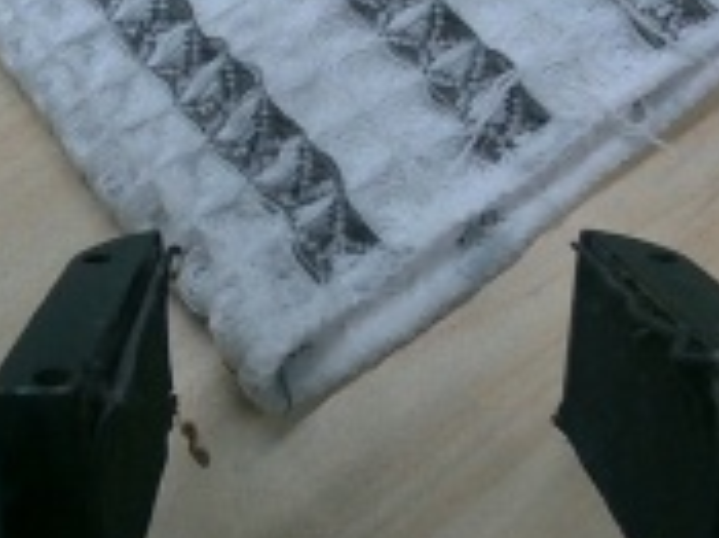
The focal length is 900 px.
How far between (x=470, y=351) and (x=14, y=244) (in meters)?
0.067

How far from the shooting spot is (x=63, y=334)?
0.076 meters

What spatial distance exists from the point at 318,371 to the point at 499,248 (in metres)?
0.032

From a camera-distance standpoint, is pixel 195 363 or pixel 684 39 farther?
pixel 684 39

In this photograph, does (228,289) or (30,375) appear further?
(228,289)

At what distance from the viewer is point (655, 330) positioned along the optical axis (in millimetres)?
78

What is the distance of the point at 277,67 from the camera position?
0.467 feet

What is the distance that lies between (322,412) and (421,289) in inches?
0.90

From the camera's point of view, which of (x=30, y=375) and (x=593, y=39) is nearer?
(x=30, y=375)

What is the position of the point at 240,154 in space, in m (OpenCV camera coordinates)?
(-0.018, -0.018, 0.135)

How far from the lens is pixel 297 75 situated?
0.142 metres

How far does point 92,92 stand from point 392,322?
61 mm

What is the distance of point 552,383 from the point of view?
123 mm

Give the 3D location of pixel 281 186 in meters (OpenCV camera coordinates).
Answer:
(-0.012, -0.012, 0.133)

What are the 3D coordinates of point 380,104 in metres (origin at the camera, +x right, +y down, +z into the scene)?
(0.003, -0.026, 0.140)

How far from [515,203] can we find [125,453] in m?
0.077

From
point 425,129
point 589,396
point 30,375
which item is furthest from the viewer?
point 425,129

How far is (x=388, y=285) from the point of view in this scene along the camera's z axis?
5.00 inches

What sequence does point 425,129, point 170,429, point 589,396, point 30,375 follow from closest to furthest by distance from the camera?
point 30,375 < point 589,396 < point 170,429 < point 425,129

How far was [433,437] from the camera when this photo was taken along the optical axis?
0.119m

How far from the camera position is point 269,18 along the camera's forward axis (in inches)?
5.77

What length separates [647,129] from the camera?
0.141 m

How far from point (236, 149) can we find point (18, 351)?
68 millimetres
